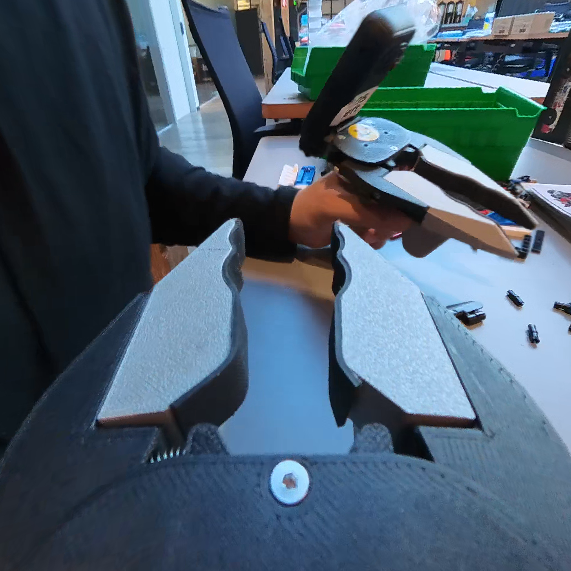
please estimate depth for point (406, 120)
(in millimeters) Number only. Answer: 441
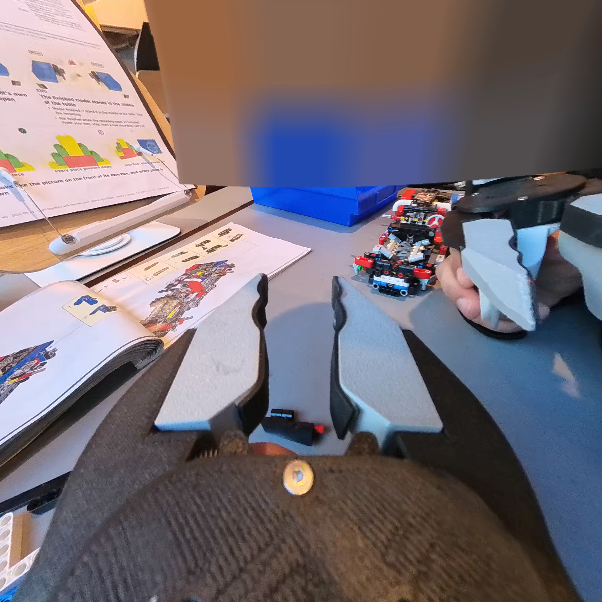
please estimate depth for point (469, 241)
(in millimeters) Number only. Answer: 157
